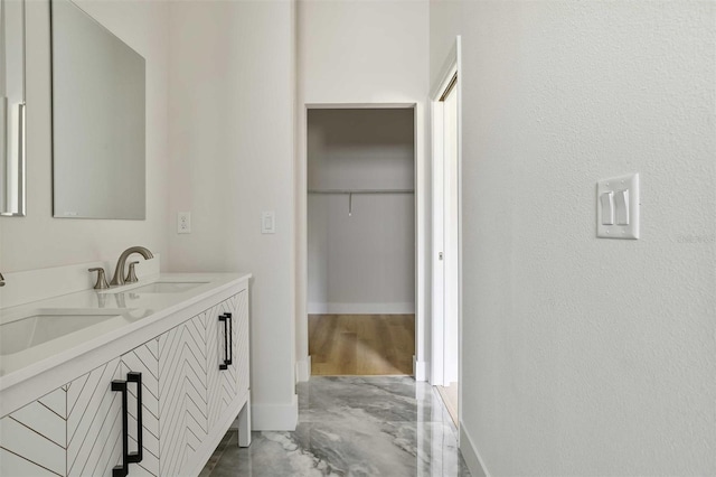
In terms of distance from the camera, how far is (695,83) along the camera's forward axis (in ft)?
1.87

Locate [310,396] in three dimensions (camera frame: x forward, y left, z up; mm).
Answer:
(2539, 304, -1013)

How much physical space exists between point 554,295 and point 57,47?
175 cm

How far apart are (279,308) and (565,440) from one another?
59.0 inches

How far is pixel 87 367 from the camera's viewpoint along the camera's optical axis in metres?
0.82

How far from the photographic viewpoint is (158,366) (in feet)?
3.61

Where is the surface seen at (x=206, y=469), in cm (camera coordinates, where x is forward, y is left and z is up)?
(175, 67, -102)

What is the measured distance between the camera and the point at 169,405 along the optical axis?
3.79 feet

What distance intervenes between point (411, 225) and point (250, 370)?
308cm

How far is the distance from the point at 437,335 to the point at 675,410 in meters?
2.08

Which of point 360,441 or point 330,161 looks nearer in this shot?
point 360,441

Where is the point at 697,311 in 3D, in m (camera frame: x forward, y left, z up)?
(0.57, -0.48, -0.10)

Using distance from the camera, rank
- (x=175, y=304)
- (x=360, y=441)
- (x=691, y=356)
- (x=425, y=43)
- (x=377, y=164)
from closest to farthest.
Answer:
(x=691, y=356) < (x=175, y=304) < (x=360, y=441) < (x=425, y=43) < (x=377, y=164)

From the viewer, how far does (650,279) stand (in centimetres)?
66

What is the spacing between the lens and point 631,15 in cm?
71

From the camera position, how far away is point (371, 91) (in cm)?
272

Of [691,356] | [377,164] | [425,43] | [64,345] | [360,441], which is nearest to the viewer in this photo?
[691,356]

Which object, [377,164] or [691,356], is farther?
[377,164]

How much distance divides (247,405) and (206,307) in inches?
30.1

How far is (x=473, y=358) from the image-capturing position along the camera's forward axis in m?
1.75

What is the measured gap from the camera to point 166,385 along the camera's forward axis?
1138 millimetres

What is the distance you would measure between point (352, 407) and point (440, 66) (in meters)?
2.08

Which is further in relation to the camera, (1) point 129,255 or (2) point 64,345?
(1) point 129,255
